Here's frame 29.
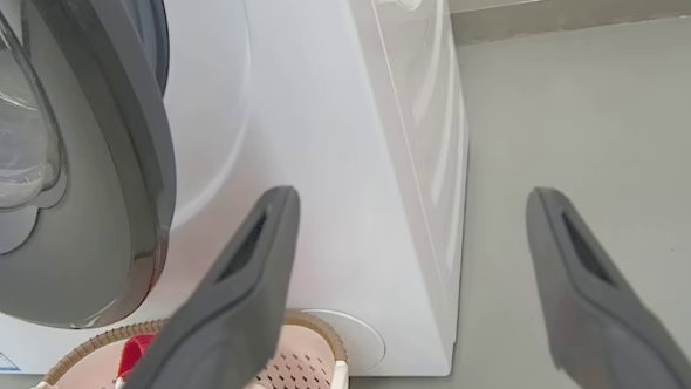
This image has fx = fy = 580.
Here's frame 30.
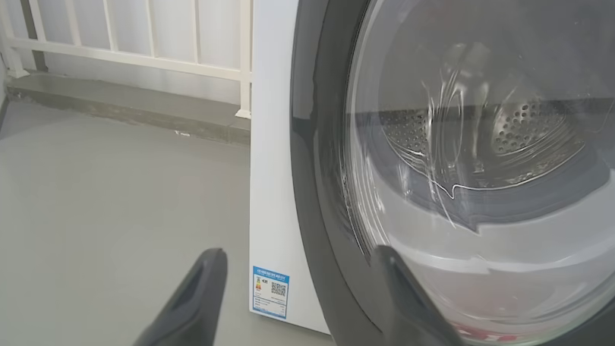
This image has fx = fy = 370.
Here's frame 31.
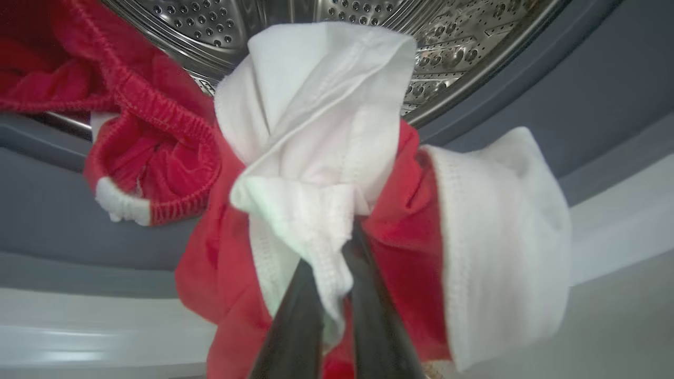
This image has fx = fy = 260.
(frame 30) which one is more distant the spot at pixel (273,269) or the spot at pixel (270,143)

the spot at pixel (273,269)

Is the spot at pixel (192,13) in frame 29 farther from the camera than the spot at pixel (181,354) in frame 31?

yes

